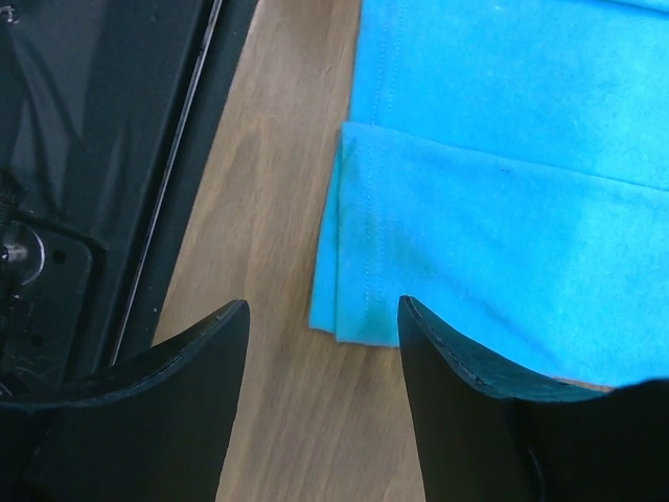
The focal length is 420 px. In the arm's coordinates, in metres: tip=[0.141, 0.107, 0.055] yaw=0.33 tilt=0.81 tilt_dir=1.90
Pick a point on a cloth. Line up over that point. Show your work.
Cloth: pixel (500, 182)
Where the gripper would land: (325, 292)
Offset right in the image ≈ 0.077 m
Offset up in the image ≈ 0.048 m
Image right, in the arm's axes = (cos(yaw), sin(yaw)) = (cos(0.33), sin(0.33)) = (0.946, 0.324)
Image up, in the arm's axes = (-sin(yaw), cos(yaw)) = (-0.324, 0.946)
Move = offset right × image right + offset up × image up = 0.077 × (0.946, 0.324) + 0.048 × (-0.324, 0.946) = (0.057, 0.070) m
Target = tip + move = (0.141, 0.107) + (0.057, 0.070) = (0.198, 0.177) m
Length of the move = √(0.057² + 0.070²) = 0.090 m
Lined up before moving (within 0.02 m)? 0.090 ≥ 0.02, so no
